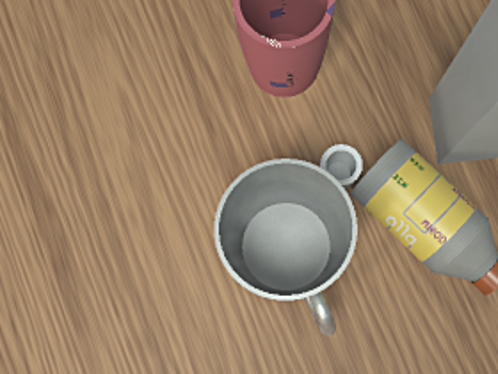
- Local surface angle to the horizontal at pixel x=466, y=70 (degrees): 90
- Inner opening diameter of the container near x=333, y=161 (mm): 24
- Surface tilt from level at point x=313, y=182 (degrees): 86
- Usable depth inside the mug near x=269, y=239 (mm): 92
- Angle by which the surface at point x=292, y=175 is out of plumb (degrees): 4
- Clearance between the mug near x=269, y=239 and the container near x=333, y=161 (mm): 17
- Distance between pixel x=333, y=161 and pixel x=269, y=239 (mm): 83
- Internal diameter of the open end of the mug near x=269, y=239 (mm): 86
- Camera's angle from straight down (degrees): 14
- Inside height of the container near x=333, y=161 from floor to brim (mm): 29
